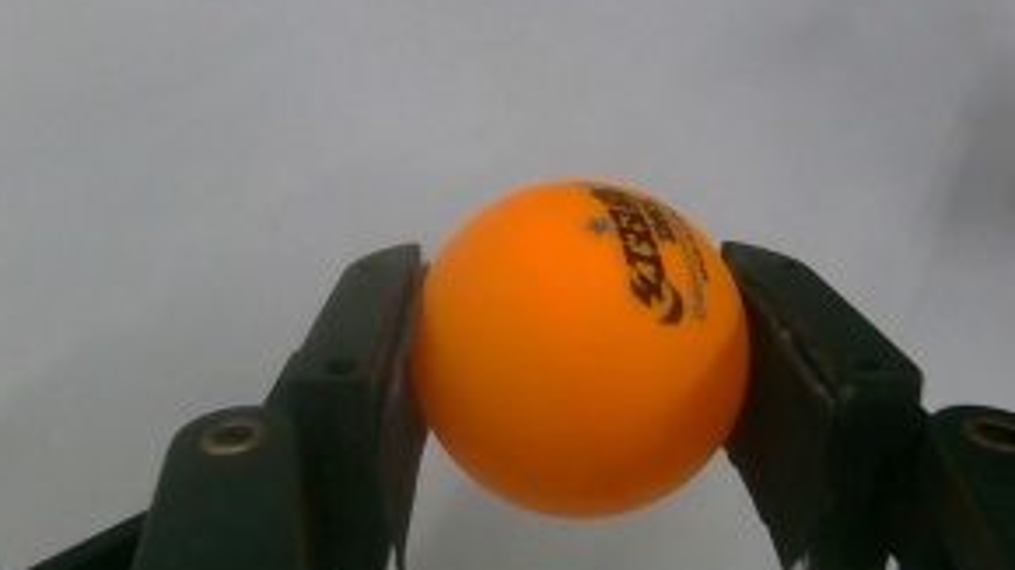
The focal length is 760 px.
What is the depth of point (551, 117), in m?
0.221
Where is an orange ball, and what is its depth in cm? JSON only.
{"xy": [582, 337], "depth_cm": 6.6}
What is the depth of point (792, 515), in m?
0.073
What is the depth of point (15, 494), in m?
0.137
